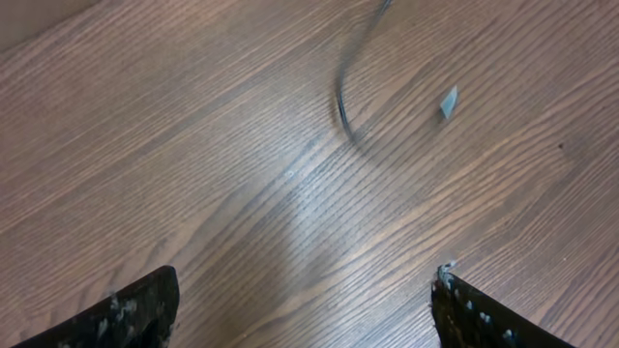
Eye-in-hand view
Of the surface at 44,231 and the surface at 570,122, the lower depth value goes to the surface at 44,231.
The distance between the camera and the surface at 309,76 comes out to 13.6 inches.
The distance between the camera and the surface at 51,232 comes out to 11.9 inches.
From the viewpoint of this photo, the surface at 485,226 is 13.2 inches away.
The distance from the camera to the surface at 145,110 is 12.9 inches.
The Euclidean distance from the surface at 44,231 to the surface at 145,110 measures 6.0 inches.
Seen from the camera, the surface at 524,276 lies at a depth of 13.0 inches.
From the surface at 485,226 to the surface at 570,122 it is 6.5 inches.
